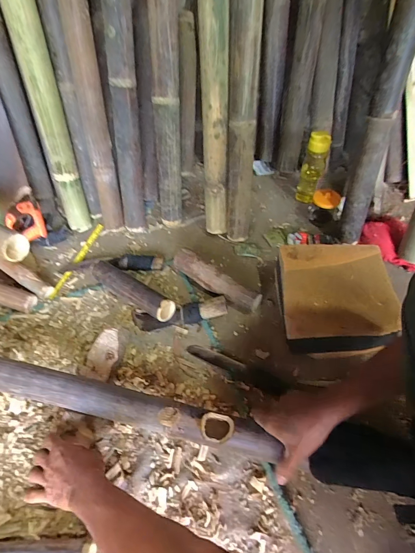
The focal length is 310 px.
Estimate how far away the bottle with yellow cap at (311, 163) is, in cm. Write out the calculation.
Edge pixels: (323, 131), (304, 203)
True size ≈ 23.5 cm
Apparent size = √((323 - 304)² + (203 - 131)²) = 74 px
Distance from the camera = focal length · true size / apparent size = 310 · 23.5 / 74 = 98.4 cm
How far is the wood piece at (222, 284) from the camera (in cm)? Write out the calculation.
Edge pixels: (174, 255), (257, 308)
True size ≈ 25.3 cm
Apparent size = √((257 - 174)² + (308 - 255)²) = 98 px
Distance from the camera = focal length · true size / apparent size = 310 · 25.3 / 98 = 80.0 cm
